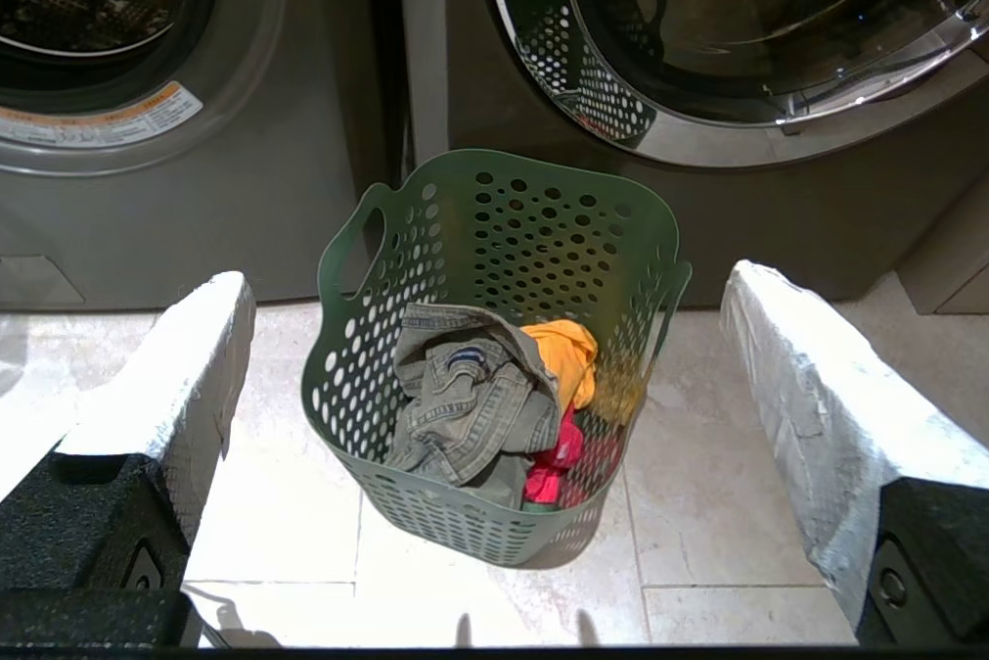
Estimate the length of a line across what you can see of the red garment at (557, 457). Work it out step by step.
Physical span ≈ 11.2 cm
Endpoints: (534, 501), (575, 424)
Span in the image = sqrt((575 - 534)^2 + (501 - 424)^2) = 87 px
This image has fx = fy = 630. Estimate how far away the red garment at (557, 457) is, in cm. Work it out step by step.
Distance from the camera = focal length * physical span / span in the image = 630 * 11.2 / 87 = 81.1 cm
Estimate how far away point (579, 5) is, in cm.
54.4
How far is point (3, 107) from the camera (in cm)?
70.4
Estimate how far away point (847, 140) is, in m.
0.646
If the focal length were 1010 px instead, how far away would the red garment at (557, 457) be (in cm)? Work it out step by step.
Distance from the camera = focal length * physical span / span in the image = 1010 * 11.2 / 87 = 130.0 cm
